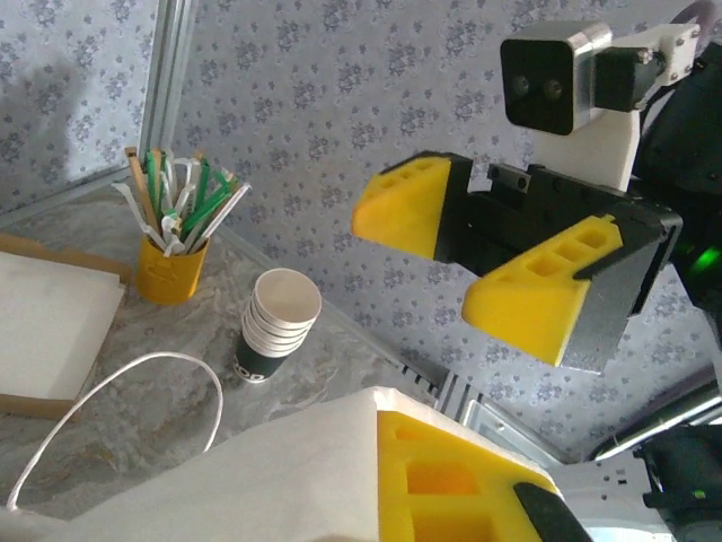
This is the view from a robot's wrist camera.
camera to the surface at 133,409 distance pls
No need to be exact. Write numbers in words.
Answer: Fifty-six centimetres.
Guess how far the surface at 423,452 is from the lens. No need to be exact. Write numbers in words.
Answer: Seven centimetres.
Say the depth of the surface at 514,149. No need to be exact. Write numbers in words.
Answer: Sixty-two centimetres.
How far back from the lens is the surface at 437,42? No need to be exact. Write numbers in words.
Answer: Sixty centimetres.
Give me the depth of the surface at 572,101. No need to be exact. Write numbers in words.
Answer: Eighteen centimetres.
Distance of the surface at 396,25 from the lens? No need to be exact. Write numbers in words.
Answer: Sixty centimetres.
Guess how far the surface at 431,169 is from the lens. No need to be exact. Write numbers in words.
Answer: Twenty-three centimetres.
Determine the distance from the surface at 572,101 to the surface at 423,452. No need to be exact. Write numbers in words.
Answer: Seventeen centimetres.
